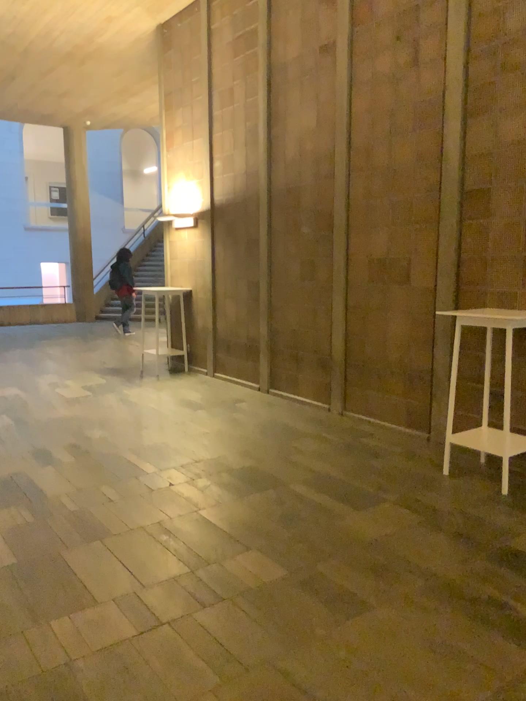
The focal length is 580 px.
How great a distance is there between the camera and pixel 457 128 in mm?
4473

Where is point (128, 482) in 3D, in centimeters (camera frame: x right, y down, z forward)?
(-92, 96, 402)

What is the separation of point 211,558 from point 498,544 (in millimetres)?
1536

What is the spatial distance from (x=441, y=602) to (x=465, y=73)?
3726mm

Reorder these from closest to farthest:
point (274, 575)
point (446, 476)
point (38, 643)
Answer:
point (38, 643)
point (274, 575)
point (446, 476)

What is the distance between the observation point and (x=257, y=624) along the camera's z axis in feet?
8.05

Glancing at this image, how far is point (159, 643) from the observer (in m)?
2.32

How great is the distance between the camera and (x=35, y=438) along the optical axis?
16.1 ft

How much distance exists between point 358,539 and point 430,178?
9.76 feet

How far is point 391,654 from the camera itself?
89.2 inches

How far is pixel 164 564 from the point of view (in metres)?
2.93

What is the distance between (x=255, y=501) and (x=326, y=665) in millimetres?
1550

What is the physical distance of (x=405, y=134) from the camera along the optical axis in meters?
4.90

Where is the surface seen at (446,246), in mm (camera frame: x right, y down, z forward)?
(1468, -766, 4617)

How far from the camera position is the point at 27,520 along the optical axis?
3.43 metres

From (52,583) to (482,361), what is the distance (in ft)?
10.6

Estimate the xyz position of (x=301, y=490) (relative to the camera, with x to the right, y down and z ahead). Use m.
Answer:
(0.26, 0.99, 3.88)

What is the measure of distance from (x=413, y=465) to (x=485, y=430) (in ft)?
1.89

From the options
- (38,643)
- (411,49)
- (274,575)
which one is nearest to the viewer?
(38,643)

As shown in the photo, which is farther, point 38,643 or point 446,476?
point 446,476

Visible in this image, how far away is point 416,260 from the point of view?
4.89 metres
